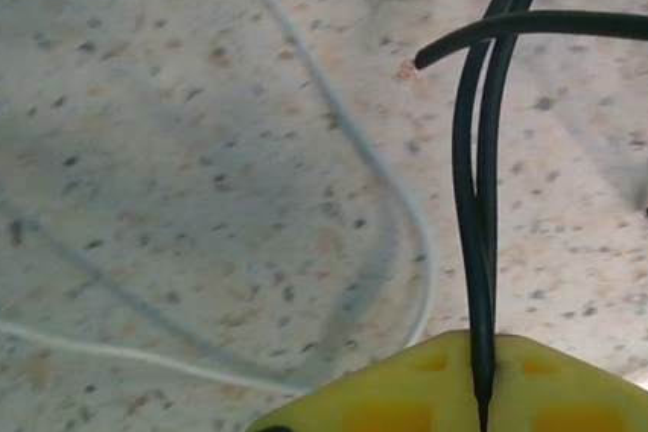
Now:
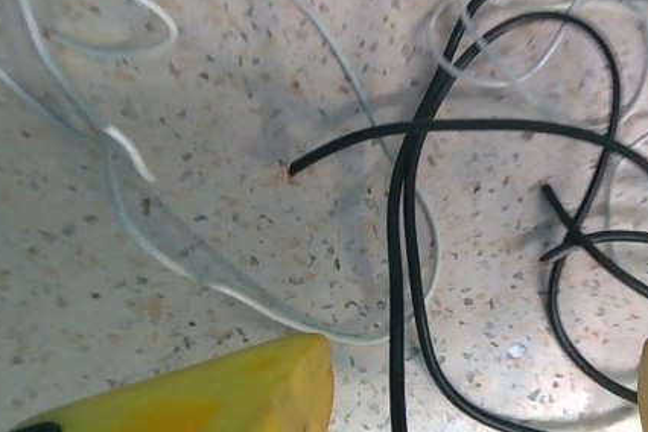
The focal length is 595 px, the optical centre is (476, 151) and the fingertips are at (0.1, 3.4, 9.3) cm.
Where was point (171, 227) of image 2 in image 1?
[53, 259]
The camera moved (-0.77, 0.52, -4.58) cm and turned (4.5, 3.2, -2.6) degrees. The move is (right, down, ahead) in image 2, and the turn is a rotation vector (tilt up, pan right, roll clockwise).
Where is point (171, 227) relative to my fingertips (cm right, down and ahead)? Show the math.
Same point in image 1: (53, 259)
Lens distortion: small
With the camera's turn undone = (53, 259) rotated by (-4.5, -3.2, 2.6) degrees = (-13, 292)
Shift in x = -13 - 171 = -184 px
Pixels from centre = -13 - 476 = -489 px
Depth = (focal length · move right - pixels from centre · move ahead) / shift = (595 · (-0.77) - (-489) · (-4.58)) / (-184) = (-458.15 - 2239.62) / (-184) = -2697.77 / (-184) = 14.7 cm
Right of the camera = (x - centre x) · depth / focal length = (171 - 476) · 14.7 / 595 = -7.5 cm
Down from the camera = (y - centre y) · depth / focal length = (227 - 151) · 14.7 / 595 = 1.9 cm
From the fingertips = (right, down, depth) - fingertips = (-7.5, 1.9, 14.7) - (0.1, 3.4, 9.3) = (-7.6, -1.5, 5.4) cm
If I closed now, would that point be between the fingertips? no
